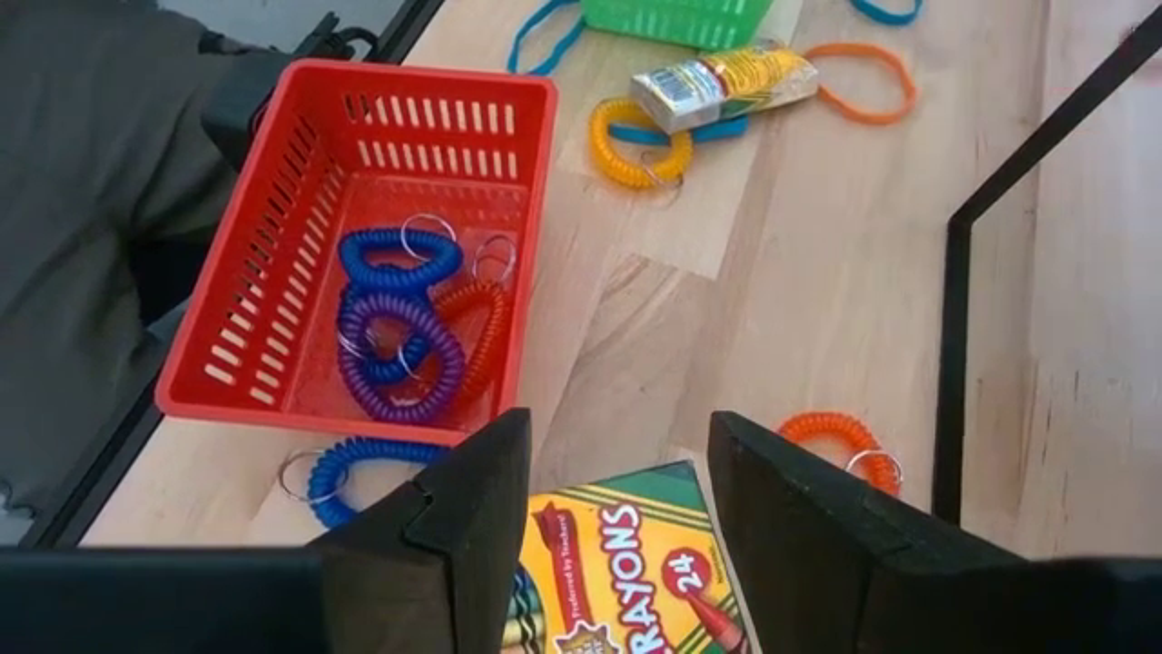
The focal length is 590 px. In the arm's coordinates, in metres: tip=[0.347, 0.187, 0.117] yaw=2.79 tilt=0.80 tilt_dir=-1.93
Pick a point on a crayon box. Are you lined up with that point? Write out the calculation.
Crayon box: pixel (623, 591)
Spot straight below the gripper: (606, 512)
Error right in the image: about 0.005 m
Error up in the image: about -0.025 m
Image right, in the arm's axes = (cos(yaw), sin(yaw)) = (cos(2.79), sin(2.79)) = (-0.939, 0.344)
Image up, in the arm's axes = (-sin(yaw), cos(yaw)) = (-0.344, -0.939)
Move = error right * image right + error up * image up = 0.005 * (-0.939, 0.344) + (-0.025) * (-0.344, -0.939) = (0.004, 0.025) m
Goal = tip + move = (0.347, 0.187) + (0.004, 0.025) = (0.351, 0.212) m
Length of the move = sqrt(0.004^2 + 0.025^2) = 0.025 m
Lined up (within 0.02 m)? 0.025 >= 0.02, so no
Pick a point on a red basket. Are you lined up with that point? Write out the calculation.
Red basket: pixel (389, 144)
Spot straight below the gripper: (606, 512)
Error right in the image: about -0.096 m
Error up in the image: about 0.164 m
Image right, in the arm's axes = (cos(yaw), sin(yaw)) = (cos(2.79), sin(2.79)) = (-0.939, 0.344)
Image up, in the arm's axes = (-sin(yaw), cos(yaw)) = (-0.344, -0.939)
Move = error right * image right + error up * image up = -0.096 * (-0.939, 0.344) + 0.164 * (-0.344, -0.939) = (0.034, -0.187) m
Goal = tip + move = (0.347, 0.187) + (0.034, -0.187) = (0.381, 0.000) m
Length of the move = sqrt(0.034^2 + (-0.187)^2) = 0.190 m
Lined up (within 0.02 m)? 0.190 >= 0.02, so no
